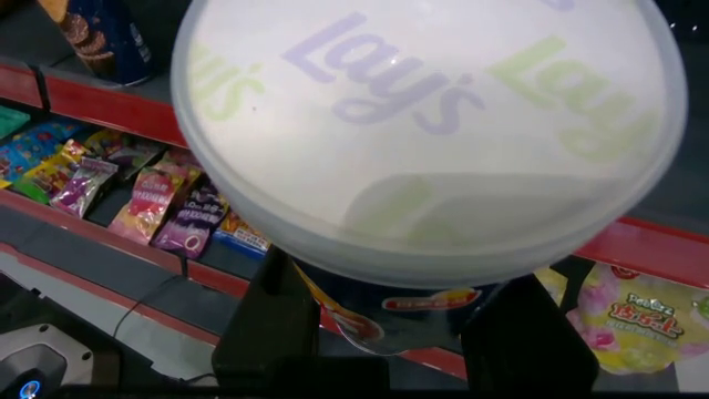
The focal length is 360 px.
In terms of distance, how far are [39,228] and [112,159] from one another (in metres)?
0.620

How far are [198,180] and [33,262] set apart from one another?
822mm

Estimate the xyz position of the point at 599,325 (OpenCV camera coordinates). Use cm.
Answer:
(36.6, 18.5, 54.7)

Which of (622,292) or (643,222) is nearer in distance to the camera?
(643,222)

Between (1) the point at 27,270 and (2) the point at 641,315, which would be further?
(1) the point at 27,270

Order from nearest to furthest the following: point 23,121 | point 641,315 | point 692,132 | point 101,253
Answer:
point 692,132, point 641,315, point 23,121, point 101,253

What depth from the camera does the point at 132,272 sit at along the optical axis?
1.152m

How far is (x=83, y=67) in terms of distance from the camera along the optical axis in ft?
1.387

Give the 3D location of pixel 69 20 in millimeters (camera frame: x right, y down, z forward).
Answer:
(-261, -166, 335)

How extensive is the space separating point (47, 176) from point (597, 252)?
1.084m

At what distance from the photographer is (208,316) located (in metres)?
1.063

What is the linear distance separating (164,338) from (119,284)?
229 millimetres

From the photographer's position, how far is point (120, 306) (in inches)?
44.69

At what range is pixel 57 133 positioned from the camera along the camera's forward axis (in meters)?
0.948

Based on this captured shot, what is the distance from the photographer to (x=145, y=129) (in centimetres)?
38.5

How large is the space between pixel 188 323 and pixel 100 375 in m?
0.778

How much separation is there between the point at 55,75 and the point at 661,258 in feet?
2.001

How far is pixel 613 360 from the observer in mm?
567

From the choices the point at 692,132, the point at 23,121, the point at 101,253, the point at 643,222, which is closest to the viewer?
the point at 643,222

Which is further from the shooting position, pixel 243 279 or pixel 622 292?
pixel 243 279

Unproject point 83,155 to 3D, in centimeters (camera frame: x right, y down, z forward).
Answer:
(-66.7, -11.3, 89.9)

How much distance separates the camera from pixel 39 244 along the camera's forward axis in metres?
1.223

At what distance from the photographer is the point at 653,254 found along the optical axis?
0.886 ft
